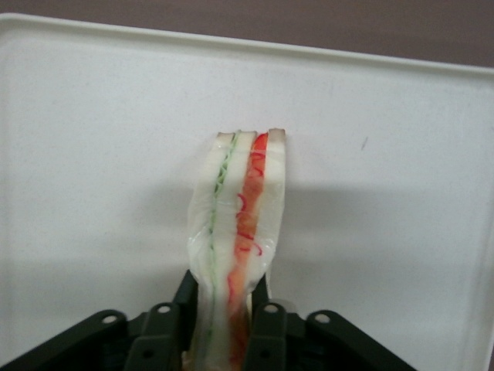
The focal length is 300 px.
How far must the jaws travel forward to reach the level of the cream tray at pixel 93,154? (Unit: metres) 0.052
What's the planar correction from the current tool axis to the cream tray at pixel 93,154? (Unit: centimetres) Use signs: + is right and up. [-9.4, 6.8]
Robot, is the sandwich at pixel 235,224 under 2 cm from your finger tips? no
